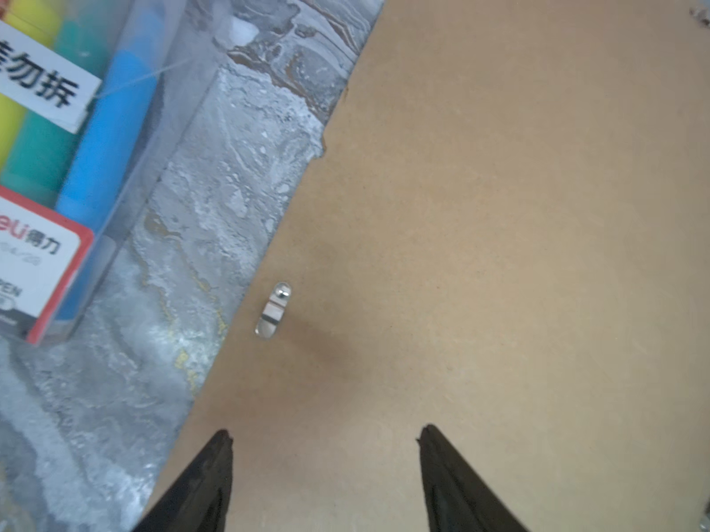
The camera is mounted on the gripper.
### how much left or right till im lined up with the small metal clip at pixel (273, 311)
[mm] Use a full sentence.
Centering the tool tip on the small metal clip at pixel (273, 311) calls for a sideways translation of 21 mm to the left.

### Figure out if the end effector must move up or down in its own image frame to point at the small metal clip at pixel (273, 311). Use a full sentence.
Pointing the TCP at the small metal clip at pixel (273, 311) means moving it in the image up.

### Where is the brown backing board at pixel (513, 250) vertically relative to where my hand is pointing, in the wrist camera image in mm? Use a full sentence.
In the end effector frame, the vertical misalignment between the approach axis and the brown backing board is 26 mm up.

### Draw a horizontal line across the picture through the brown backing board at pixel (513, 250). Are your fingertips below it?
Yes.

